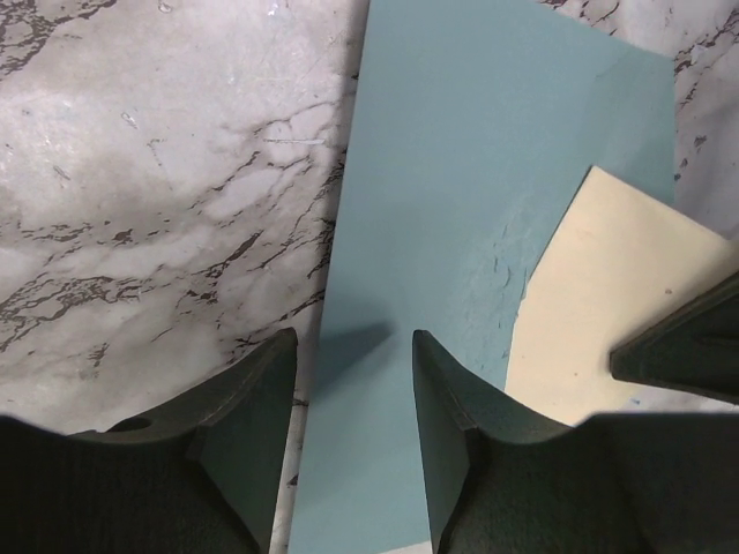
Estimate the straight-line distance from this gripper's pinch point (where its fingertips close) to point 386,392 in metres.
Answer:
0.04

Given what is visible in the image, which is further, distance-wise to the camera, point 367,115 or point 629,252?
point 629,252

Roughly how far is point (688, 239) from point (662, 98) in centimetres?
6.0

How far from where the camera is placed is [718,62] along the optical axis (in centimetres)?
19.3

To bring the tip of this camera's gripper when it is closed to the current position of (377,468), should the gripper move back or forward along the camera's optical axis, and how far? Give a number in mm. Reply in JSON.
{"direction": "forward", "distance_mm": 32}

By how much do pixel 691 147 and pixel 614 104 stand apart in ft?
0.18

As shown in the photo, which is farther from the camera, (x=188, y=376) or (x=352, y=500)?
(x=352, y=500)

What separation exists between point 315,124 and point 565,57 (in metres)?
0.10

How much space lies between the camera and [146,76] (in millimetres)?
116

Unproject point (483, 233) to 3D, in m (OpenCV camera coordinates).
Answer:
(0.041, -0.018, 0.170)

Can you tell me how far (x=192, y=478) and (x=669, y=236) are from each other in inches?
7.89

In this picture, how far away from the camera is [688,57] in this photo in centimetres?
18.6

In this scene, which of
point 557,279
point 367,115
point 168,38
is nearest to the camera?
point 168,38

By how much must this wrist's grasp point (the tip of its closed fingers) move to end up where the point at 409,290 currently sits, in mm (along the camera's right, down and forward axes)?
(20, -16, 15)

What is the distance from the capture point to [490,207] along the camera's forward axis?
0.550ft

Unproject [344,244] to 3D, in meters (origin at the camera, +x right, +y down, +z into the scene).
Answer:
(-0.009, -0.013, 0.150)

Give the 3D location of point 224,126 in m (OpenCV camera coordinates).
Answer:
(-0.042, -0.044, 0.127)

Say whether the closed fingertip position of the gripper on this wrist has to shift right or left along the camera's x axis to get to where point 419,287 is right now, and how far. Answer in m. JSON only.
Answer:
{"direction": "right", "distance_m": 0.024}

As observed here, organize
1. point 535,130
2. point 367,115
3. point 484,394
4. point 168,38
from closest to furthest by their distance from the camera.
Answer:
point 484,394
point 168,38
point 367,115
point 535,130

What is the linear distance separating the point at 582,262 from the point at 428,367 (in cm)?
11.5

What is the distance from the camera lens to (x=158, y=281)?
0.13 m

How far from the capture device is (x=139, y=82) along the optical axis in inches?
4.56

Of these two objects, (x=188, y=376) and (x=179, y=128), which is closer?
(x=179, y=128)

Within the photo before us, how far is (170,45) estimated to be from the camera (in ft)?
0.38

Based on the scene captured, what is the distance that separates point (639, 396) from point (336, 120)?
0.714 ft

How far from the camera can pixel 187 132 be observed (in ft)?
0.41

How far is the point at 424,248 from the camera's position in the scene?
0.16 meters
